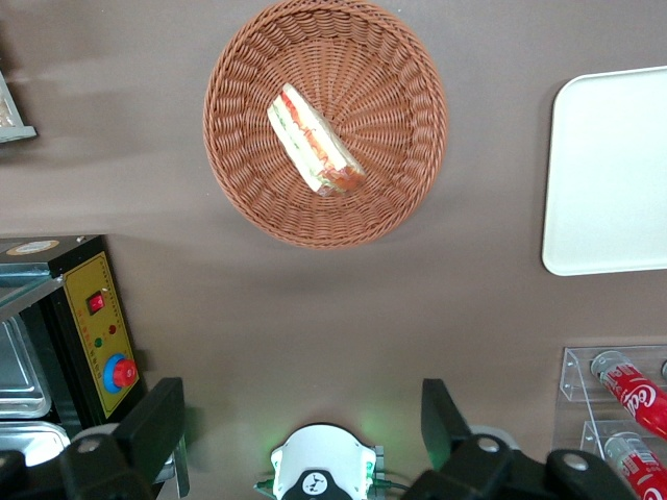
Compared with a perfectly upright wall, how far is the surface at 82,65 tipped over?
90 degrees

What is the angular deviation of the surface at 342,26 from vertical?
26 degrees

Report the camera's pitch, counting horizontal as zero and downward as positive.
69 degrees

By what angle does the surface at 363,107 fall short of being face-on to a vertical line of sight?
4 degrees

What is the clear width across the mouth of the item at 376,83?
276 mm

